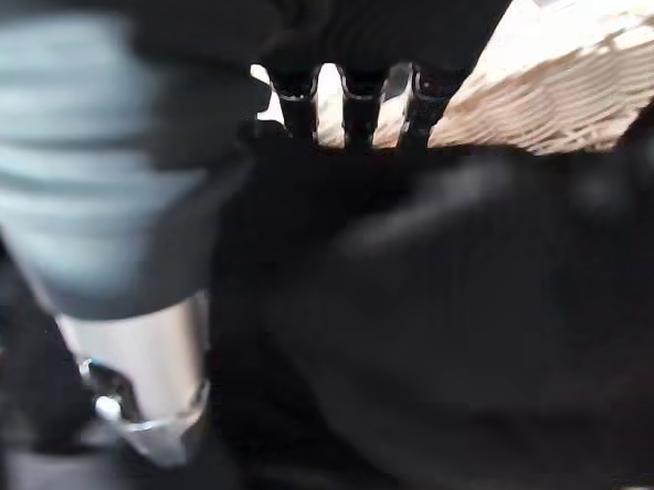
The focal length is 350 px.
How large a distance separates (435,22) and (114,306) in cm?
8.3

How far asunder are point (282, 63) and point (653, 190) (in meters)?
0.134

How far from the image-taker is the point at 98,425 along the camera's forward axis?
94 millimetres

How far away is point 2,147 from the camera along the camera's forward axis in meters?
0.046

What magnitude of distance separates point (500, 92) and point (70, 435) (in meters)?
0.196

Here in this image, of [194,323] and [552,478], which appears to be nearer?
[194,323]

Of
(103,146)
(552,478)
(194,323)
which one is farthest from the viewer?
(552,478)

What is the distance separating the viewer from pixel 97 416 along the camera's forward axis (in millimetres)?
95

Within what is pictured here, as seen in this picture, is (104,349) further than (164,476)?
No

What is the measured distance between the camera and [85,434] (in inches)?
3.69

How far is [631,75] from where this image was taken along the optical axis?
0.463 feet

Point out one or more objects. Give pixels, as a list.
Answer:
- black cloth [471,310]

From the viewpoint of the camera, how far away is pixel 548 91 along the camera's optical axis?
0.492ft

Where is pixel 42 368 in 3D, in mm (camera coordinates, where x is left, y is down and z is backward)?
(82, 36, -96)

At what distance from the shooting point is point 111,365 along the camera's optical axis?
69mm

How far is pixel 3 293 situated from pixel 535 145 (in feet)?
0.711

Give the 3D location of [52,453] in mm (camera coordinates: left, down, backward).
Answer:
(76, 58, -91)

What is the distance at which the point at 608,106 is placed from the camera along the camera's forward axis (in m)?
0.149
